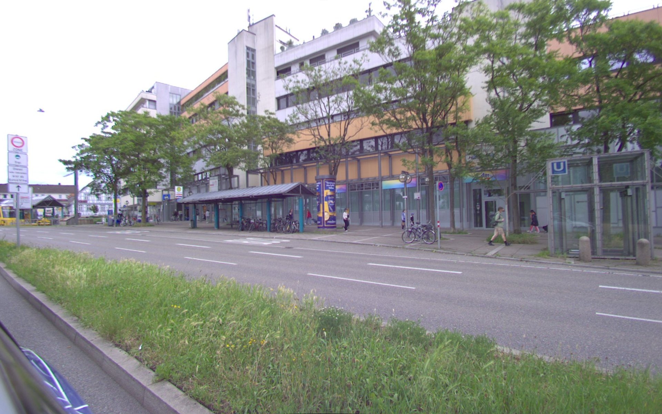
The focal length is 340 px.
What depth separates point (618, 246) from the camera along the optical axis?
13.5 meters

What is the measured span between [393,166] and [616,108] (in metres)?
19.0

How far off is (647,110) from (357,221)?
23.5m

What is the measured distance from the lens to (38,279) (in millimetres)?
6754

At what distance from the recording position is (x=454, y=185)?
23.7 metres

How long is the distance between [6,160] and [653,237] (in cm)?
2201

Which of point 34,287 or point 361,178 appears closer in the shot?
point 34,287

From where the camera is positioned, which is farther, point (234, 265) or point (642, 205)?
point (642, 205)

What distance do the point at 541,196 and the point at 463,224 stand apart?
5.73 meters

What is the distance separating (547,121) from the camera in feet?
88.2

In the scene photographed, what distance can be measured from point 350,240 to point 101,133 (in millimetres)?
36610

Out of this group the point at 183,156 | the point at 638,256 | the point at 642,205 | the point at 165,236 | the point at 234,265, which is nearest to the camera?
the point at 234,265

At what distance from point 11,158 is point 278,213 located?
94.6 ft

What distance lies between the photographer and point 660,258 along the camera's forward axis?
35.4ft

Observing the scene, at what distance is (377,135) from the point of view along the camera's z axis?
32620 mm

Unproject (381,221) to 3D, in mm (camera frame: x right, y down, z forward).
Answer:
(4800, 1303, 29505)

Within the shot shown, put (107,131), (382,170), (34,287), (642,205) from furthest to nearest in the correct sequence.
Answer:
1. (107,131)
2. (382,170)
3. (642,205)
4. (34,287)

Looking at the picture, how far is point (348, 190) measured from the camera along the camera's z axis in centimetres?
3295

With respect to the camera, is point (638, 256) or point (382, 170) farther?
point (382, 170)

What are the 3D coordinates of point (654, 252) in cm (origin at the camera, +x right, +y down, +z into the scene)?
(976, 133, 1022)

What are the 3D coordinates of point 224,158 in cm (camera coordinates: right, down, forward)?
(-908, -415, 3085)

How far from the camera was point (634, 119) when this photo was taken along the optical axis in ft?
40.9

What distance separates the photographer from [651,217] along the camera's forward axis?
1085cm
